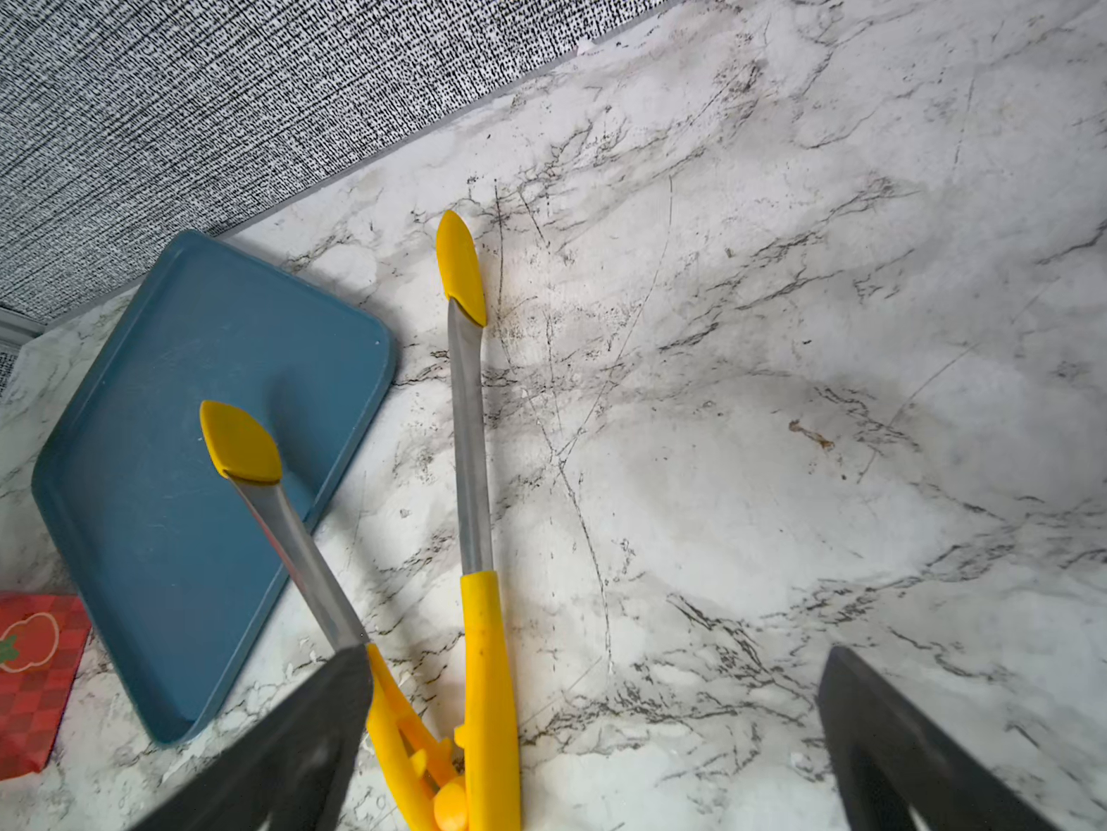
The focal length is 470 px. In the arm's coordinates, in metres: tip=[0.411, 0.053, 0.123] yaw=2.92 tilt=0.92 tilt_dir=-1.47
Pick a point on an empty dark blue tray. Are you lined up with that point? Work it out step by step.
Empty dark blue tray: at (176, 439)
Spot straight below the gripper: (702, 652)
Offset right in the picture ≈ -0.406 m
Offset up in the picture ≈ 0.132 m
Picture right, in the arm's axes = (cos(yaw), sin(yaw)) = (cos(2.92), sin(2.92)) = (-0.976, 0.220)
Picture up, in the arm's axes = (-sin(yaw), cos(yaw)) = (-0.220, -0.976)
Move = offset right * picture right + offset up * picture up = -0.406 * (-0.976, 0.220) + 0.132 * (-0.220, -0.976) = (0.367, -0.218) m
New position = tip + move = (0.411, 0.053) + (0.367, -0.218) = (0.778, -0.165) m
Length of the move = sqrt(0.367^2 + (-0.218)^2) = 0.427 m
Lined up (within 0.02 m)? 0.427 >= 0.02, so no
